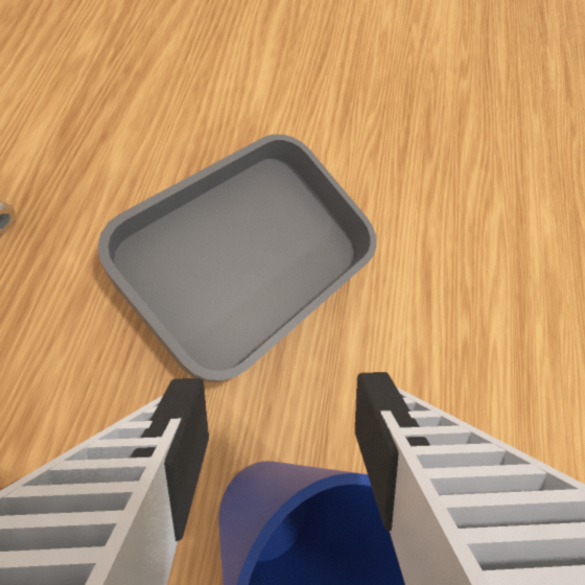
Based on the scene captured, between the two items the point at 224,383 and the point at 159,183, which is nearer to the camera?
the point at 224,383

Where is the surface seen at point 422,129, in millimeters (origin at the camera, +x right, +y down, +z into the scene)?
(113, -142, 310)

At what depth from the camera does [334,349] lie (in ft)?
0.739

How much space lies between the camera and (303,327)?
22.3 centimetres

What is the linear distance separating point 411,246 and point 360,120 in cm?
11.2

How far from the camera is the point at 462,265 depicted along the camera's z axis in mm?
280

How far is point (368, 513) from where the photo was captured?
138 mm

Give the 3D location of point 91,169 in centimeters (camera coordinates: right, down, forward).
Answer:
(-11.8, -7.2, 20.8)

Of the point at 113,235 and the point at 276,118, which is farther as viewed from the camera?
the point at 276,118

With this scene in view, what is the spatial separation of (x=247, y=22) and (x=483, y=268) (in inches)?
10.64

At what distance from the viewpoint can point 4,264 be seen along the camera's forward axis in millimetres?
180

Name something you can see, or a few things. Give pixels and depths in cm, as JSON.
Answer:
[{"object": "cup", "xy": [309, 535], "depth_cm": 17.8}, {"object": "tray", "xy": [236, 254], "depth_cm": 21.9}]

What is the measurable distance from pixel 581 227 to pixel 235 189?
1.098 feet

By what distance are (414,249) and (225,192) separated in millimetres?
145

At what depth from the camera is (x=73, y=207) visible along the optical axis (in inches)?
7.83

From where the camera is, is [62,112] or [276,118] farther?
[276,118]

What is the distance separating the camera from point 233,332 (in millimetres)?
205

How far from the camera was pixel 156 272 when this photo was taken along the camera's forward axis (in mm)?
200
